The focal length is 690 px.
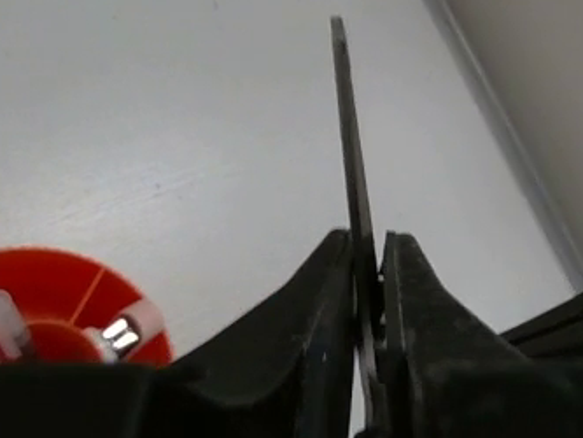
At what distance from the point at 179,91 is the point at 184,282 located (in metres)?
0.158

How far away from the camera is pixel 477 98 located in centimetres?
75.8

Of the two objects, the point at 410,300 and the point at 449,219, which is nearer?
the point at 410,300

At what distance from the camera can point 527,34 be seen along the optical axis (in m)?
0.756

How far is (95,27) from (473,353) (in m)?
0.530

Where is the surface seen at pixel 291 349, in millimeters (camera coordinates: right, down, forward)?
(0, 16, 84)

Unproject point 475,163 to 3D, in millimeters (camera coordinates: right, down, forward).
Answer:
(197, -59, 716)

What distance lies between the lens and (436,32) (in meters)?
0.756

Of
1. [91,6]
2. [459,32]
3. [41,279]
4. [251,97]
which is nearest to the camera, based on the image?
[41,279]

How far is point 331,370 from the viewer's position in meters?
0.087

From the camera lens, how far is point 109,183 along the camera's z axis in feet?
1.702

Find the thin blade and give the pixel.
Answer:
(347, 128)

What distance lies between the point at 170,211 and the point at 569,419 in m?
0.513

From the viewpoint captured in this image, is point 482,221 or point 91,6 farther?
point 482,221

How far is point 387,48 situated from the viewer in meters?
0.707

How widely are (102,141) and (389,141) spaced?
0.272 metres

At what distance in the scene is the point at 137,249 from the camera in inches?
20.19

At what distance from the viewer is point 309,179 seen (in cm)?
60.4
